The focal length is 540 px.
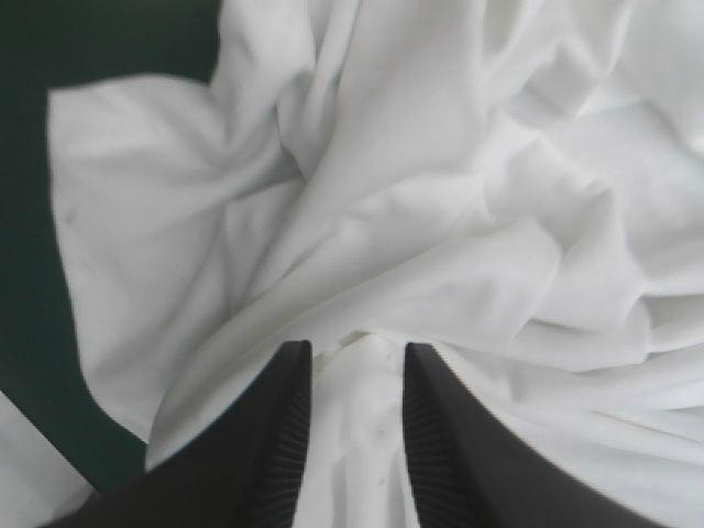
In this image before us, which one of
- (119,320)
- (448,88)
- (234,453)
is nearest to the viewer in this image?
(234,453)

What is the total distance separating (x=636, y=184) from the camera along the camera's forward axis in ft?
0.57

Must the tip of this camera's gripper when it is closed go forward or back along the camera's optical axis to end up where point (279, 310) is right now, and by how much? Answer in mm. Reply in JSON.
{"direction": "forward", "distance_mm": 50}

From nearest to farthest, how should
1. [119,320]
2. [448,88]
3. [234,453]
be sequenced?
[234,453] → [448,88] → [119,320]

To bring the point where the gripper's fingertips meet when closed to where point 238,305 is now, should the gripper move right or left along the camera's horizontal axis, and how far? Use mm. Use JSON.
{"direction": "left", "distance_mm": 40}

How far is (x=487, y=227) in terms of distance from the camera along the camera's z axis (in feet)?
0.56

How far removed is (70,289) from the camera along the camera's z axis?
0.669ft

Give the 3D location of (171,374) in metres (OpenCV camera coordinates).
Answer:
(-0.067, 0.051, 0.204)

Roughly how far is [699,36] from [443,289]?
0.10 meters

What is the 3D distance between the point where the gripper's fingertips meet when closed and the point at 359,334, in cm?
5.5

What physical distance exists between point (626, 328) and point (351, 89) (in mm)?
112

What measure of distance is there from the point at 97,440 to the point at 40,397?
0.03m

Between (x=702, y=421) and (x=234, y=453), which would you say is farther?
(x=702, y=421)

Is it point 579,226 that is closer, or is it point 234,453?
point 234,453

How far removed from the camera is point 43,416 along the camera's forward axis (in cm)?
22.2

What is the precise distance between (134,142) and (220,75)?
0.04m

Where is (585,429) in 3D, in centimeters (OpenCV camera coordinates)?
(7.9, 6.4, 18.5)

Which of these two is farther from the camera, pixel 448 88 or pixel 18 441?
pixel 18 441

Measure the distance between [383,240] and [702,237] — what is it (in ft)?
0.32

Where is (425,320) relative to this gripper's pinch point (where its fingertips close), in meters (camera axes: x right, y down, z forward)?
(0.022, -0.006, 0.047)

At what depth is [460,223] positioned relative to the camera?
0.552 feet

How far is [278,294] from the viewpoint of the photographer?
17.1 cm

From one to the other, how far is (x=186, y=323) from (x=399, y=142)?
103 mm

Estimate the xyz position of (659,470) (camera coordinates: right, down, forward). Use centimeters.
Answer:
(10.7, 8.0, 18.9)

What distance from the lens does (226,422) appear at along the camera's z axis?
0.08m

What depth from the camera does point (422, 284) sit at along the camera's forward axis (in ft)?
0.53

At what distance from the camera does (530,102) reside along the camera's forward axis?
171 mm
